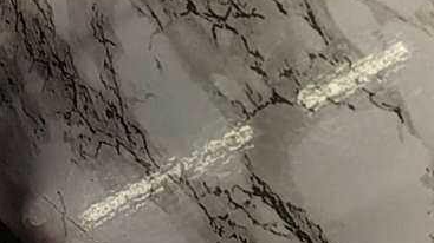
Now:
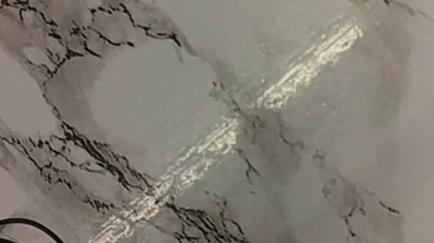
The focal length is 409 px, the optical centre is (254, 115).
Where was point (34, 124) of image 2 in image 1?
[213, 167]
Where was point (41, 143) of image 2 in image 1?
[219, 191]
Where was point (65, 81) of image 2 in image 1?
[265, 129]
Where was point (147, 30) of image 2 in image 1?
[371, 95]
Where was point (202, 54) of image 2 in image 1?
[422, 137]
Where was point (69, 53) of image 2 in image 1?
[275, 97]
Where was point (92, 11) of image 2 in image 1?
[311, 55]
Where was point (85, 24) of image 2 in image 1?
[300, 68]
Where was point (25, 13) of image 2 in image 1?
[220, 31]
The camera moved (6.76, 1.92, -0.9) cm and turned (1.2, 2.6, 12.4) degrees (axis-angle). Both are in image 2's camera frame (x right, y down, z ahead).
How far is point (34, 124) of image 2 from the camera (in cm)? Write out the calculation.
Same point in image 1: (213, 167)
Lens distortion: too large to triangulate
Estimated depth: about 13.8 cm
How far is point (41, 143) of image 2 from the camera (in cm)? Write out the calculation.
Same point in image 1: (219, 191)
Lens distortion: too large to triangulate
Estimated depth: about 13.7 cm
